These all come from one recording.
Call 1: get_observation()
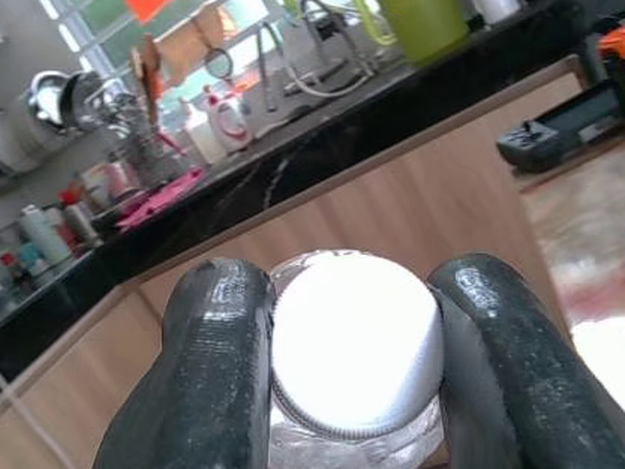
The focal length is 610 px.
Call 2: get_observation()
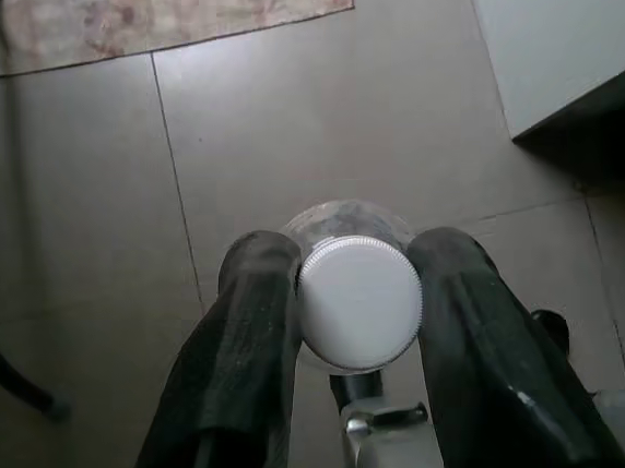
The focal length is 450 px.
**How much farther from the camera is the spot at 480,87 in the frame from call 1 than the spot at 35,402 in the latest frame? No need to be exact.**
35 cm.

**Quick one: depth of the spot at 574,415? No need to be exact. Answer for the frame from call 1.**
6 cm.

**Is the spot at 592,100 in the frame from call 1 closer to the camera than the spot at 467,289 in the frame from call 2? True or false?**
False.

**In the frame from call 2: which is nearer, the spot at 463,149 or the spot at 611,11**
The spot at 611,11.

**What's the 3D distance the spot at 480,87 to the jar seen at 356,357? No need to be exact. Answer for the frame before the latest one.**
95 cm.

